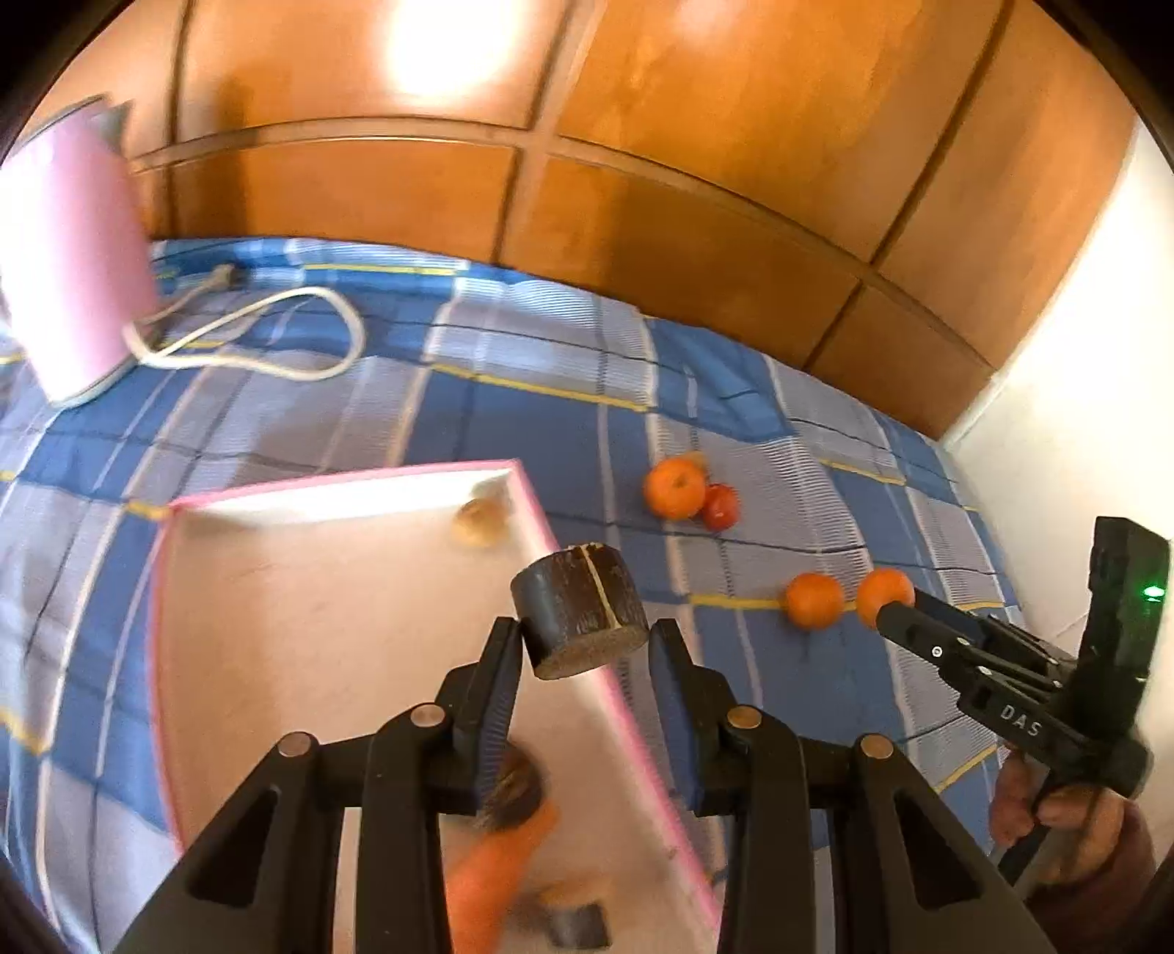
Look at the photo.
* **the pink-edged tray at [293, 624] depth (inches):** 7
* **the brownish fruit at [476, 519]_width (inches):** 1
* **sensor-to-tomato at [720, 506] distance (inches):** 11
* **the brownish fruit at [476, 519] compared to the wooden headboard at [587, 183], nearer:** brownish fruit
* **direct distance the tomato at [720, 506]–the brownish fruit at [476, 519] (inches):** 6
